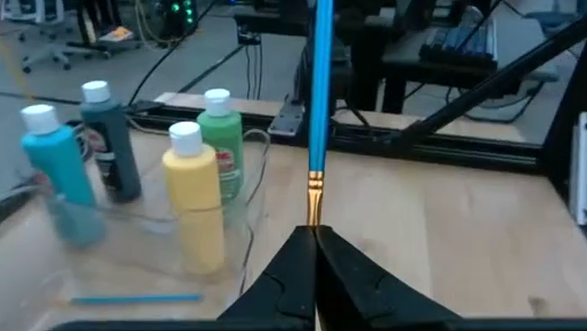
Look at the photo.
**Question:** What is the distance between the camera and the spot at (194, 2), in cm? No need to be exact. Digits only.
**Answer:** 464

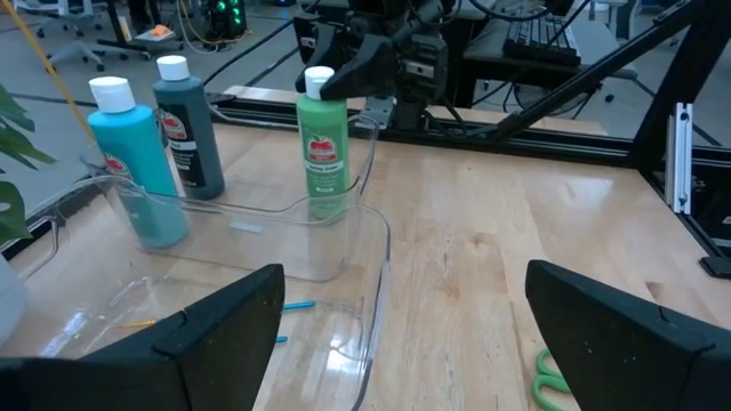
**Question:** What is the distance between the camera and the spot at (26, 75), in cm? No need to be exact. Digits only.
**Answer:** 326

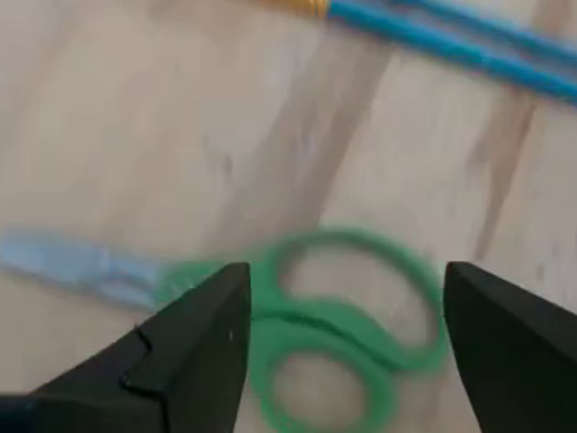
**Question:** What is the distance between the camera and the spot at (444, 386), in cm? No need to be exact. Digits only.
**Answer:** 14

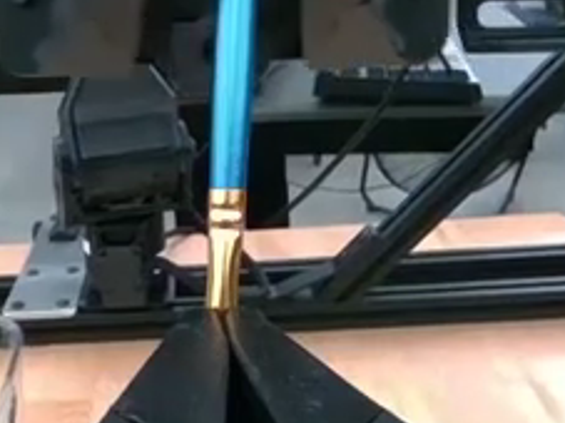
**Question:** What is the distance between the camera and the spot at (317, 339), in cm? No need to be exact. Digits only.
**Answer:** 53

